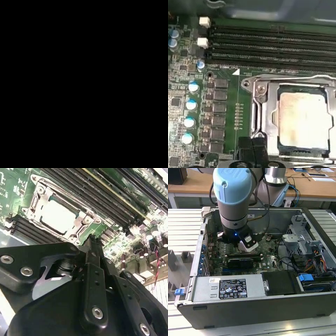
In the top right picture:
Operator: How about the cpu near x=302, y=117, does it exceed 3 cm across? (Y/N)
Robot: Y
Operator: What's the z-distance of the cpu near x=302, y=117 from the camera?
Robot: 21 cm
